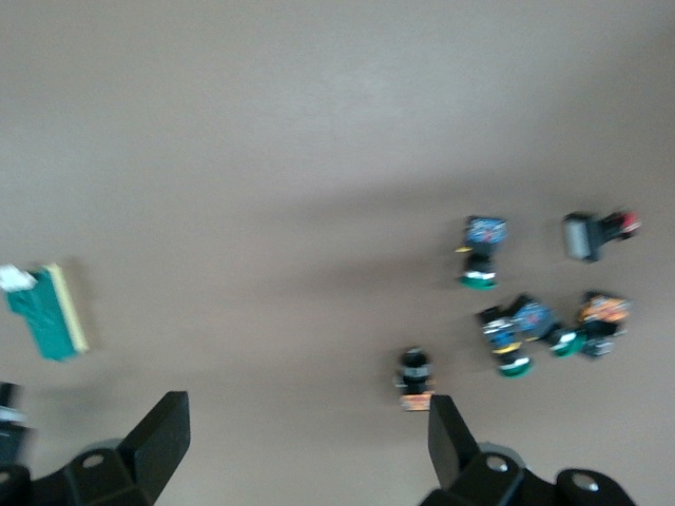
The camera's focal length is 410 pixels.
How far is pixel (x=630, y=299) from the switch at pixel (x=42, y=312) (centimetres)? Digits only.
Answer:
70
Would you say pixel (x=329, y=482) is behind pixel (x=132, y=473), depth-wise, from the camera's view? (Y/N)
Answer:
Y
Range to the switch at pixel (x=42, y=312) (centimetres)? Digits only.
Answer:
50
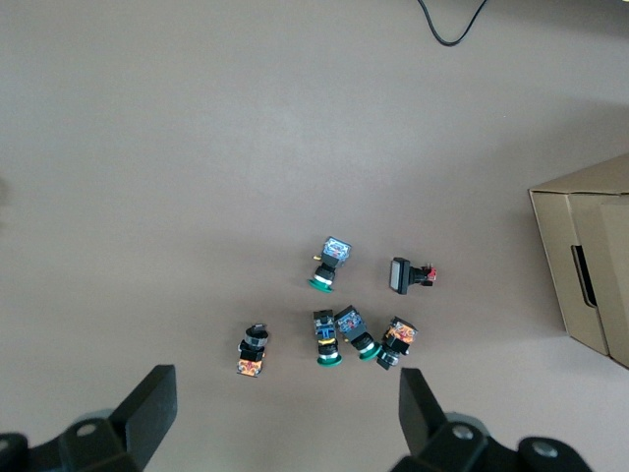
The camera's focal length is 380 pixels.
How far is the cardboard box at pixel (x=590, y=266) from pixel (x=332, y=368) (centimetres)? Digits only.
Answer:
38
Would you say the cardboard box at pixel (x=590, y=266) is behind pixel (x=457, y=149), depth-wise, from the camera's view? (Y/N)
Answer:
N
Range to pixel (x=218, y=27) (centimetres)? Digits only.
Answer:
53
